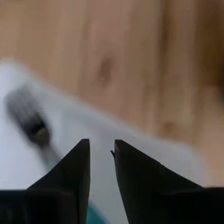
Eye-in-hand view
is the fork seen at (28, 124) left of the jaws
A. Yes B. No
A
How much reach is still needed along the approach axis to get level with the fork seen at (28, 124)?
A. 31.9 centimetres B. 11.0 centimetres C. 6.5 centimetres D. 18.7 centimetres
B
